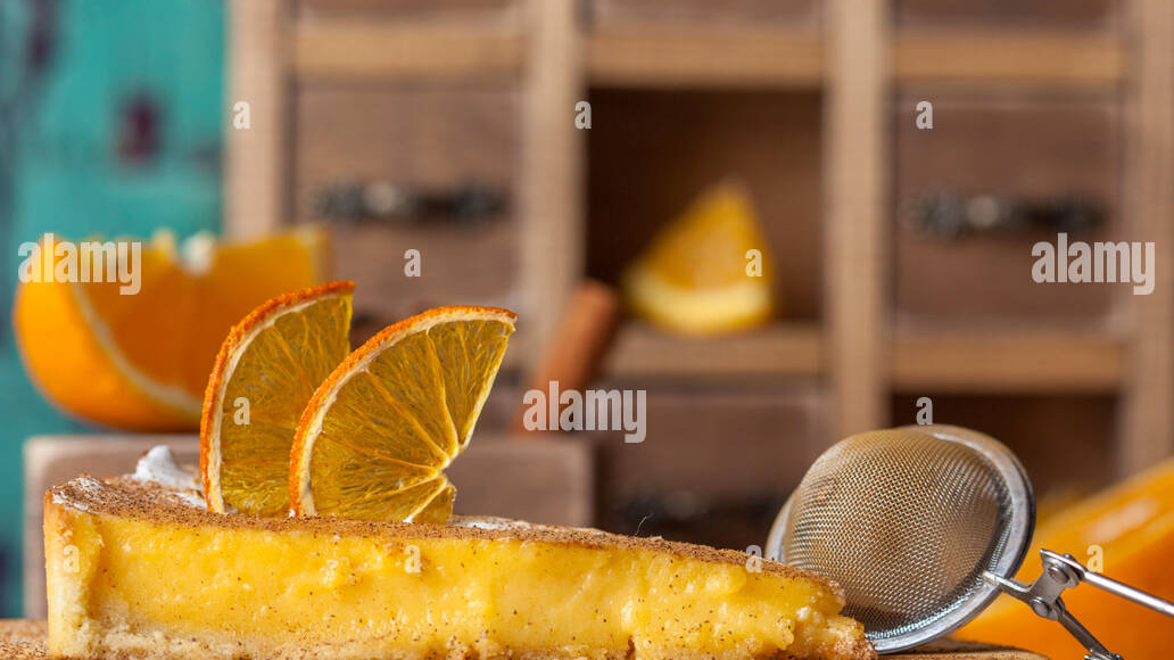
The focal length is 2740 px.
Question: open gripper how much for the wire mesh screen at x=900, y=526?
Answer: 3.7 centimeters.

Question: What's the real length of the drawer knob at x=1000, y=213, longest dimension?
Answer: 5.1 centimeters.

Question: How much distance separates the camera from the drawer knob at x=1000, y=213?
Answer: 72.2 centimeters.

